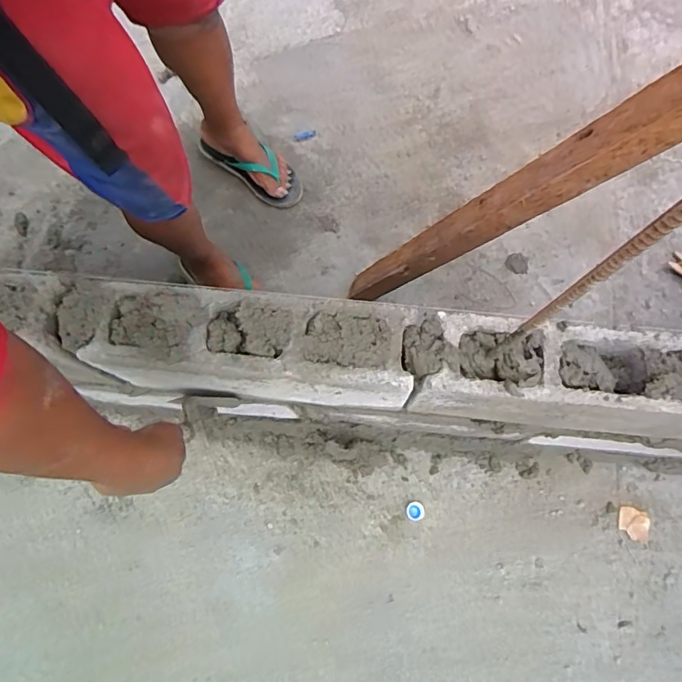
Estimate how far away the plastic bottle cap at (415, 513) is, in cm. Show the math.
Edge pixels: (415, 501), (415, 522)
Physical size ≈ 3.9 cm
Size in pixels = 522 − 501 = 21 px
Focal length ≈ 490 px
Depth = focal length × physical size / size in pixels = 490 × 3.9 / 21 = 91.0 cm
